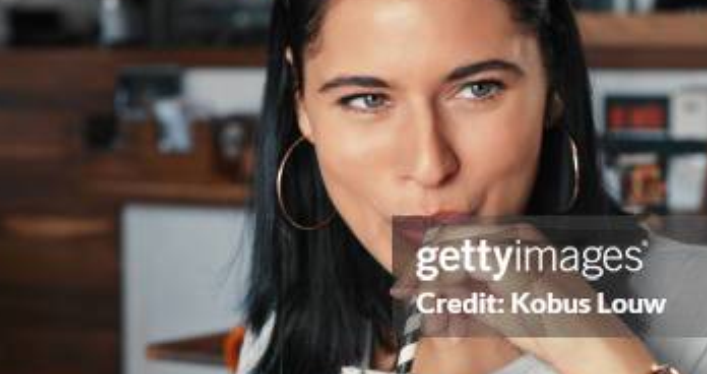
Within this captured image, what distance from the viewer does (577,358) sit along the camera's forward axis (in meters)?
0.83

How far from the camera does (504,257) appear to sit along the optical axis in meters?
0.65

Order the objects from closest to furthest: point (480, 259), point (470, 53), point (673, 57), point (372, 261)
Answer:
point (480, 259), point (470, 53), point (372, 261), point (673, 57)

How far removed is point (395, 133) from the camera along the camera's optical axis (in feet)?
3.32

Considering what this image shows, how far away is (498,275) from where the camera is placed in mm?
667

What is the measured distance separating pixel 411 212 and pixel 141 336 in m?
5.23

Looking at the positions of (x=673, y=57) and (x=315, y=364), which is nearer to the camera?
(x=315, y=364)

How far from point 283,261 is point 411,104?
0.43 m

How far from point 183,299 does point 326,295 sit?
477cm

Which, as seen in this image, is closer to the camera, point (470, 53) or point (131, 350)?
point (470, 53)

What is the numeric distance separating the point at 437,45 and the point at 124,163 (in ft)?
17.0

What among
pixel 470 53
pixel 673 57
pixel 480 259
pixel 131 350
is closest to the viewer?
pixel 480 259

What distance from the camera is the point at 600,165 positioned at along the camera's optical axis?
53.4 inches

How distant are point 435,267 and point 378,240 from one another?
468mm

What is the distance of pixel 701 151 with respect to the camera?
4297 mm

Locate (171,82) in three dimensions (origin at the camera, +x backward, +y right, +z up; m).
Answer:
(-6.09, -0.61, 0.35)

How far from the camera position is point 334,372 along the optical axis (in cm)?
132

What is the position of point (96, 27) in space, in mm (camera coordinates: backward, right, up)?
(-8342, -1184, 735)

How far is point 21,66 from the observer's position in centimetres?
635

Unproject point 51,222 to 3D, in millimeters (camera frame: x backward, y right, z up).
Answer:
(-6351, -1058, -125)

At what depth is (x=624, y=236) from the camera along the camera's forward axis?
0.62 metres

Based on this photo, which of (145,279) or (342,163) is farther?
(145,279)

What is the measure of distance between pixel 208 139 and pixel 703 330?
17.3ft
